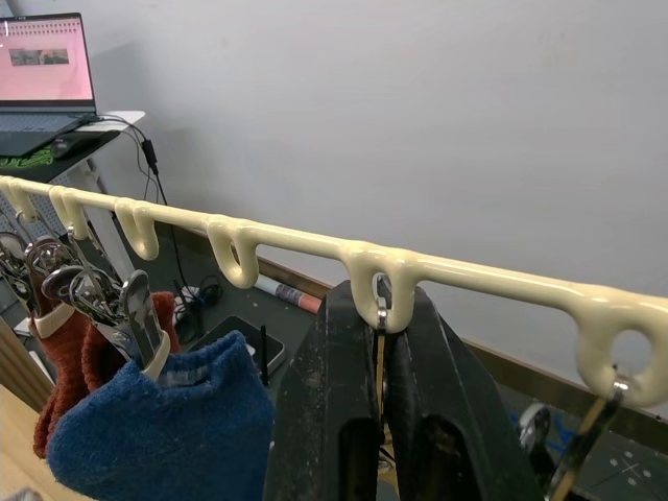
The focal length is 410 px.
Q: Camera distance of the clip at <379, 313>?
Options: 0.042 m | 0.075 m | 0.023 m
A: 0.075 m
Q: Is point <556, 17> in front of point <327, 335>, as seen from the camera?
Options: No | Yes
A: No
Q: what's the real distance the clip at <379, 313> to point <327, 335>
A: 0.011 m.
